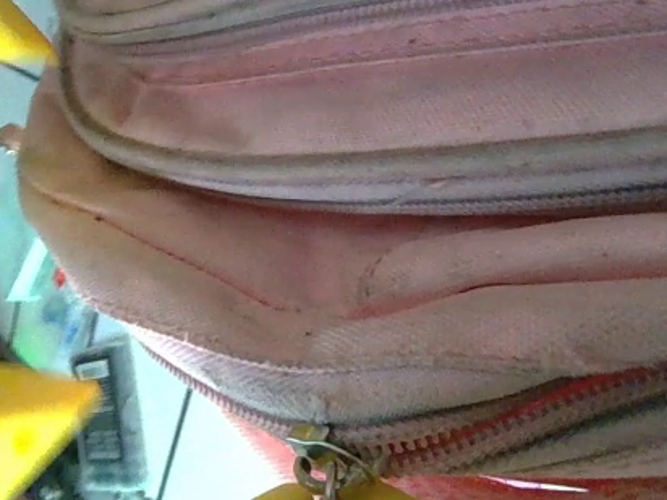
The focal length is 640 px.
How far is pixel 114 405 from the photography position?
0.375 meters

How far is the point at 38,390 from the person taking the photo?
146 millimetres

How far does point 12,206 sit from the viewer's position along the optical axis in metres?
0.473

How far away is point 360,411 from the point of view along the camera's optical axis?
0.092 meters

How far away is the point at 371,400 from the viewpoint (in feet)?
0.299

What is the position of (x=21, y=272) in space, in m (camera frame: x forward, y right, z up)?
(0.436, -0.217, -0.016)

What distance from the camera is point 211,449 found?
13.30 inches

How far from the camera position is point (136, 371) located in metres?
0.377

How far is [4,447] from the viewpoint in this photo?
0.440ft

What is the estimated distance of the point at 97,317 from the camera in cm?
40.4
